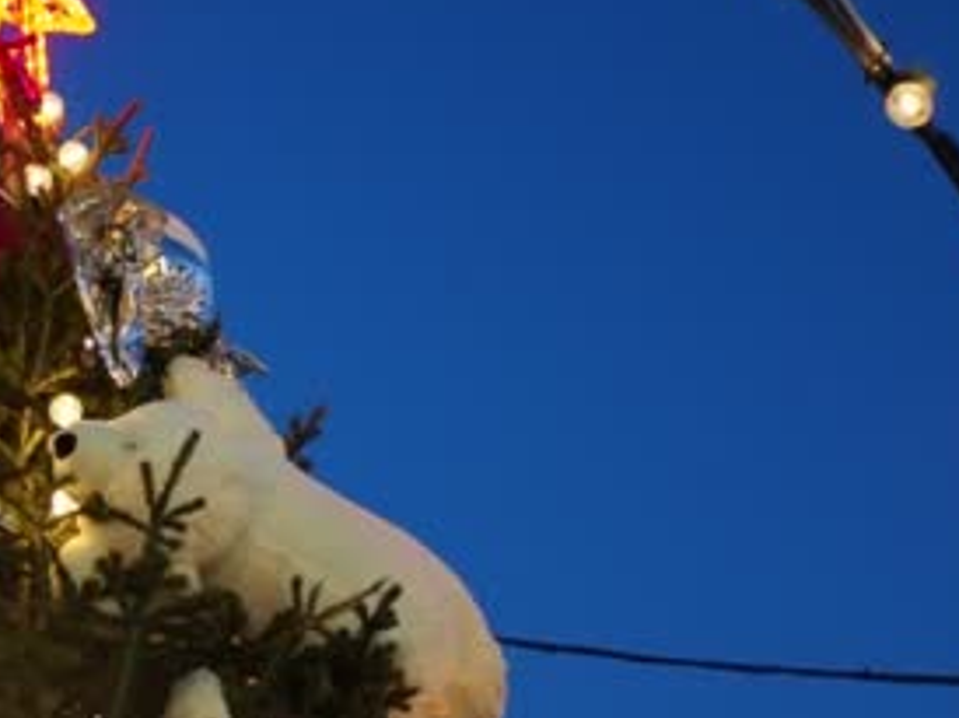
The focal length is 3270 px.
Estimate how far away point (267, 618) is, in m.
3.336
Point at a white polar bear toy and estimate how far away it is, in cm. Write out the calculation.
Position in the image: (288, 548)
Edges: (78, 422), (505, 709)
Size in pixels = √((505 − 78)² + (709 − 422)²) = 514 px
Real size ≈ 52.7 cm
Distance = focal length × real size ÷ size in pixels = 3270 × 52.7 ÷ 514 = 335.3 cm
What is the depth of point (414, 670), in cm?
333.1
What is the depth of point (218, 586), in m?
3.317
